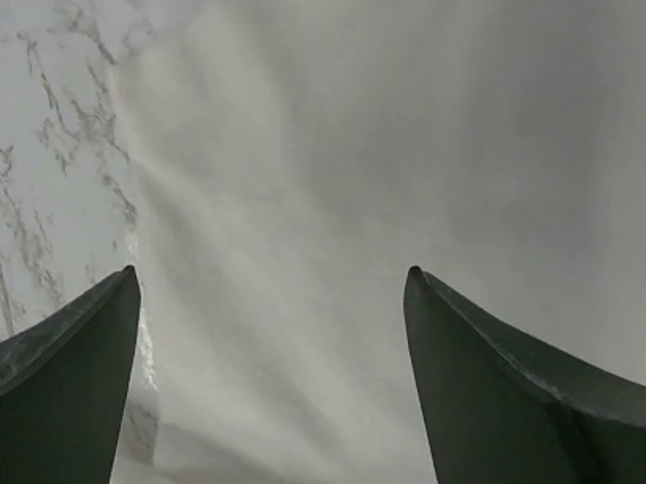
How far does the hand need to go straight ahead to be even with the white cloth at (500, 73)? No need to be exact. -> approx. 2 inches
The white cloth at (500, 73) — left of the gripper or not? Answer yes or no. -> no
